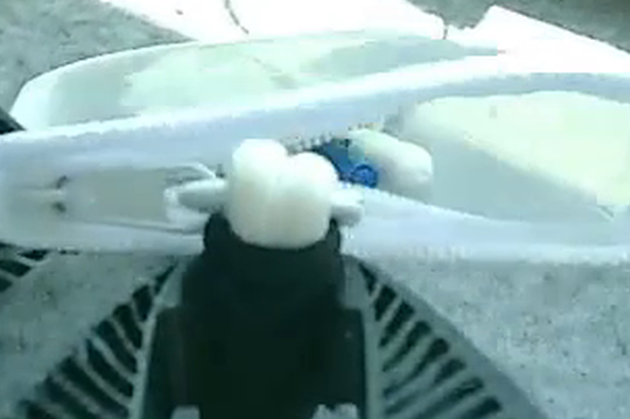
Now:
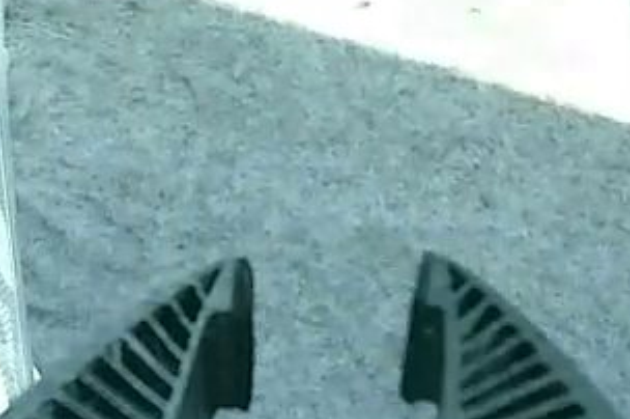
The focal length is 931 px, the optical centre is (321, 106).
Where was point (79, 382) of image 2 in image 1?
on the gripper
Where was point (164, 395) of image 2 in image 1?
on the gripper
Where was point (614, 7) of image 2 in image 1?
out of view
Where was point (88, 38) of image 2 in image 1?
hidden
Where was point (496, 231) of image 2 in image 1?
out of view
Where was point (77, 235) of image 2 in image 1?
hidden
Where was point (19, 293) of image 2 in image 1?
hidden
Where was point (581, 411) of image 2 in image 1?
on the gripper
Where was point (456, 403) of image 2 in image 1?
on the gripper
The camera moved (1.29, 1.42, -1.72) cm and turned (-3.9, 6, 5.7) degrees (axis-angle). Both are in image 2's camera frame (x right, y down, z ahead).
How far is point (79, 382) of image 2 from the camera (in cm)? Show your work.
In image 1: it moves with the camera, so can't triangulate
Estimated depth ≈ 9.9 cm
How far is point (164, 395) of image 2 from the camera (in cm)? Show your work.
In image 1: it moves with the camera, so can't triangulate
Estimated depth ≈ 10.3 cm
